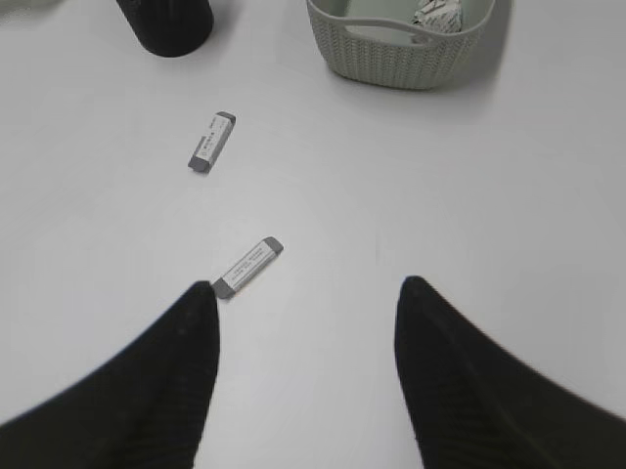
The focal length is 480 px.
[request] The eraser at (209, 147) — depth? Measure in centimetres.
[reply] The depth is 41.9 centimetres.
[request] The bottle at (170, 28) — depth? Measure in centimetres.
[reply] The depth is 43.3 centimetres.
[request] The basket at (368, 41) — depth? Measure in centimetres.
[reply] The depth is 37.0 centimetres.
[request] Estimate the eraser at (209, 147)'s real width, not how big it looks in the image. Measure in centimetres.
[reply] I'd put it at 2.0 centimetres.
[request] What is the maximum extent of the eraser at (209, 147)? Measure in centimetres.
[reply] That's around 6.1 centimetres.
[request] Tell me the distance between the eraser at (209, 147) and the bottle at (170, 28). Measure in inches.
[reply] I get 4.5 inches.
